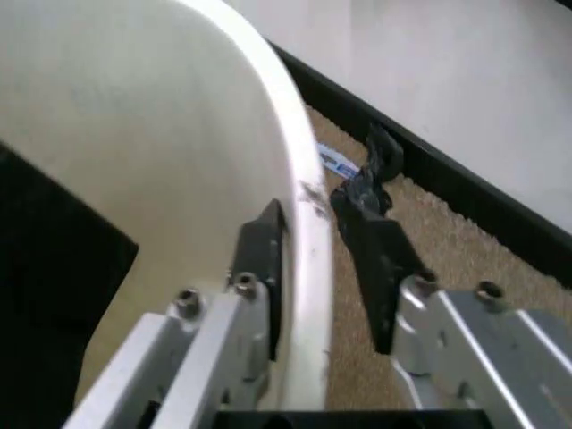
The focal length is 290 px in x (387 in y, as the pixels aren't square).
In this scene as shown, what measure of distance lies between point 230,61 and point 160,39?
43 millimetres

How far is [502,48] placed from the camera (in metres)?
0.272

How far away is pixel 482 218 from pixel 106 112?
40.2 centimetres

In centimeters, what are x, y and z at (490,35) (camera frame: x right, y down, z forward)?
(19.9, -13.1, 27.4)

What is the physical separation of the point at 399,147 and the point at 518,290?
0.603 feet

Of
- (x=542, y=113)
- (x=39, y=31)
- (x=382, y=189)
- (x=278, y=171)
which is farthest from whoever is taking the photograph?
(x=382, y=189)

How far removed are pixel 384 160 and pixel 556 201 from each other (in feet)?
0.602

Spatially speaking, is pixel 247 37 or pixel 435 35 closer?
pixel 247 37

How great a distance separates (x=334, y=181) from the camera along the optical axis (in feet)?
1.330

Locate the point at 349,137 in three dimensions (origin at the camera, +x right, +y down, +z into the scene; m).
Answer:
(0.099, -0.089, 0.430)

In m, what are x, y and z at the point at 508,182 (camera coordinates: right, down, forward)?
(0.262, -0.030, 0.332)

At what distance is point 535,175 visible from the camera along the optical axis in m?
0.307

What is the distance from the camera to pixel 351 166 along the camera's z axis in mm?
409

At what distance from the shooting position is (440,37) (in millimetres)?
309

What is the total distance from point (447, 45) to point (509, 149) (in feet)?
0.364

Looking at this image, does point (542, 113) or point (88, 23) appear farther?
point (542, 113)

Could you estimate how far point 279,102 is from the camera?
117mm

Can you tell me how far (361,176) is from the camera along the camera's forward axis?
1.291 ft

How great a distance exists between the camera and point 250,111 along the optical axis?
0.135 metres

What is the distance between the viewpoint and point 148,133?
17.8cm

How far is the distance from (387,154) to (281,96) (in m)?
0.308

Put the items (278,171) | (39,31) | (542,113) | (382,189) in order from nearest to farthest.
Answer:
(278,171) → (39,31) → (542,113) → (382,189)

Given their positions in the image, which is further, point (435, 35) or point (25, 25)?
point (435, 35)
